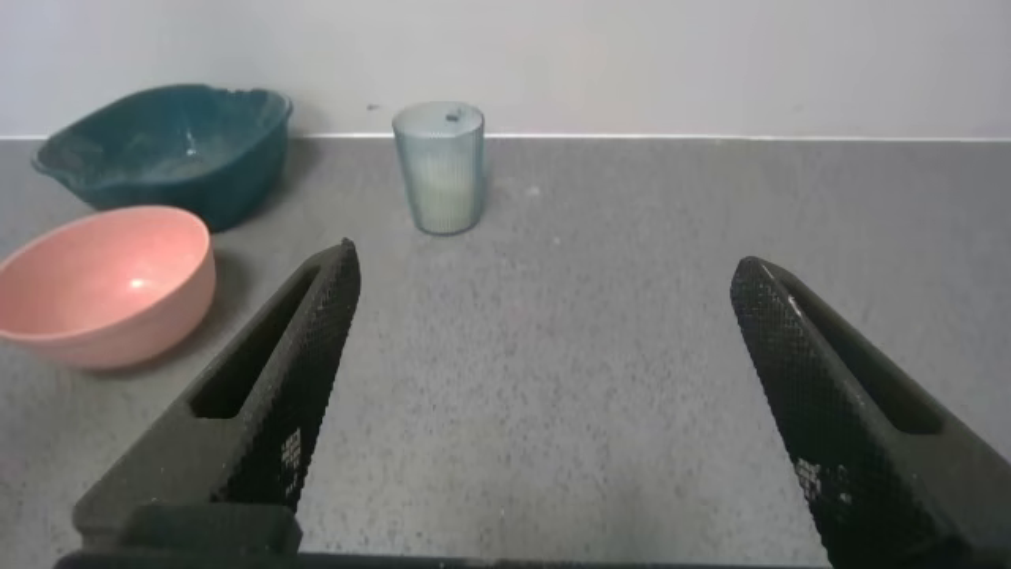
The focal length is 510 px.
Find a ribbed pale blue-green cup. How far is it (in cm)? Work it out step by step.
Pixel: (451, 203)
Edge pixels: (439, 101), (439, 234)
Apparent size = 234 − 101 = 133 px
True size ≈ 12.9 cm
Depth = focal length × true size ÷ apparent size = 510 × 12.9 ÷ 133 = 49.5 cm
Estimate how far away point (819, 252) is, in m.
0.501
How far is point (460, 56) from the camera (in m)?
0.618
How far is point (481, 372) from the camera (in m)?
0.393
